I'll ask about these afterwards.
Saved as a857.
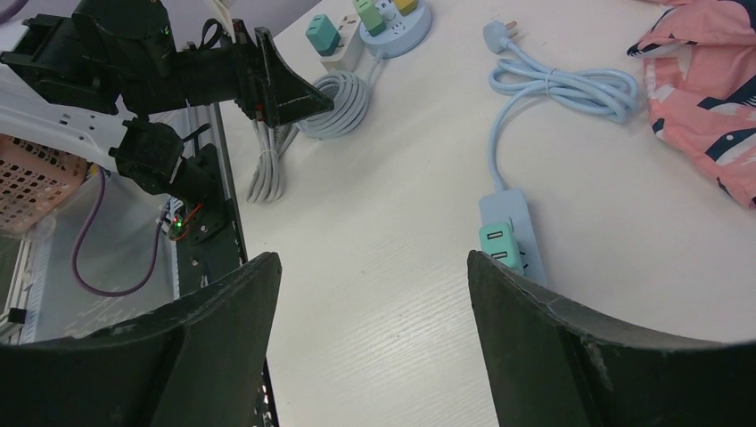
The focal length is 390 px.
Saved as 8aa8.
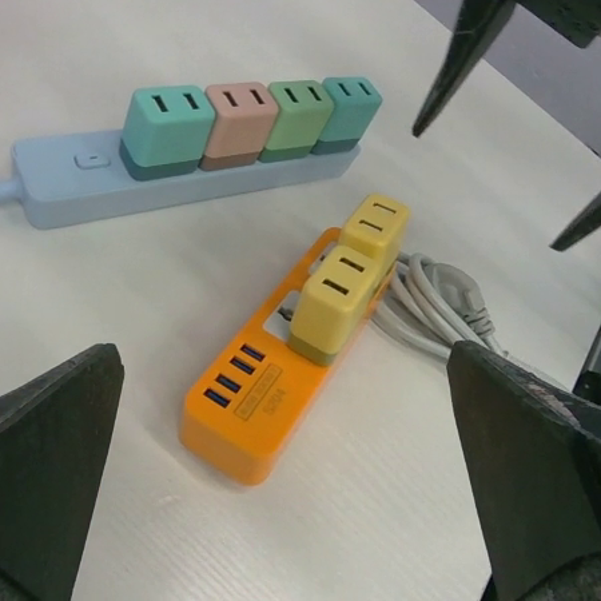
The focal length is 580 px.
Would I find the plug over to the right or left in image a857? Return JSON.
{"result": "right"}
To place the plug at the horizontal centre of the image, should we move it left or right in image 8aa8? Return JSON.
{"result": "right"}
